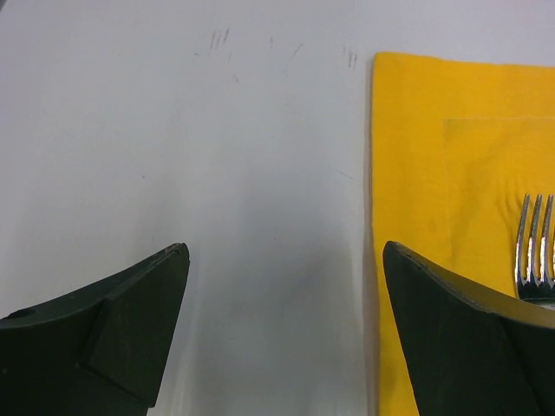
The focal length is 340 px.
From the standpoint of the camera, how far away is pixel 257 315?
0.168 meters

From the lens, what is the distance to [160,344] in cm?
11.9

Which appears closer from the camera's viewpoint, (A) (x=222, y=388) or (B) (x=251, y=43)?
(A) (x=222, y=388)

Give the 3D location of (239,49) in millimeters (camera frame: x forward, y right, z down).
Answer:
(233, -29, -110)

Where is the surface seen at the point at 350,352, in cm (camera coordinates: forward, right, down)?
(16.1, 3.3, 6.9)

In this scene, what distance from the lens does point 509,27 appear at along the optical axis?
240mm

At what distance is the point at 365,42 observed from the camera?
0.235m

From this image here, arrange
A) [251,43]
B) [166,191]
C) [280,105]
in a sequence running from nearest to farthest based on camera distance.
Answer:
[166,191], [280,105], [251,43]

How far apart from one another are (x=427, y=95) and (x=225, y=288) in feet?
0.566

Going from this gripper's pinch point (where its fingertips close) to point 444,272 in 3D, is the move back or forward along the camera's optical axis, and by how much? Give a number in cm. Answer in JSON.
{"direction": "back", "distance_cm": 4.4}

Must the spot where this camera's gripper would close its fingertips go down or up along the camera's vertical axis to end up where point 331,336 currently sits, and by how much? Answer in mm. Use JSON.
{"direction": "down", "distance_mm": 43}

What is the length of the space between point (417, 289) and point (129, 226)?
0.492 feet

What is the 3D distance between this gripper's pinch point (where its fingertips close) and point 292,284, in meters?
0.032

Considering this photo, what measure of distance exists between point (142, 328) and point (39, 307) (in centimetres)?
3.1

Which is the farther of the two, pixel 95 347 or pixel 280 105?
pixel 280 105

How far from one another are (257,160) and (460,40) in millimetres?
170

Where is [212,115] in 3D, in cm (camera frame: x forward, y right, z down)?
(21.3, -4.4, -5.8)

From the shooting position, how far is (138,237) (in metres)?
0.184

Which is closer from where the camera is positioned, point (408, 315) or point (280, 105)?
point (408, 315)

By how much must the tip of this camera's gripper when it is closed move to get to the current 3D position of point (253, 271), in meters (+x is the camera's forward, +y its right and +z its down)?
(0.027, -0.016, 0.014)

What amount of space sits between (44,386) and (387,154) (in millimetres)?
186

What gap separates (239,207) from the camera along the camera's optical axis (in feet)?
0.622

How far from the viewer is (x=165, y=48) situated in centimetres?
23.4

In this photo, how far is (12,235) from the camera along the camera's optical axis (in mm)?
185

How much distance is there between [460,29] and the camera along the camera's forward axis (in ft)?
0.787

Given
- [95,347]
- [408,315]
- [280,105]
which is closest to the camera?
[95,347]

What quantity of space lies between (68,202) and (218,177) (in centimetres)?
8.6
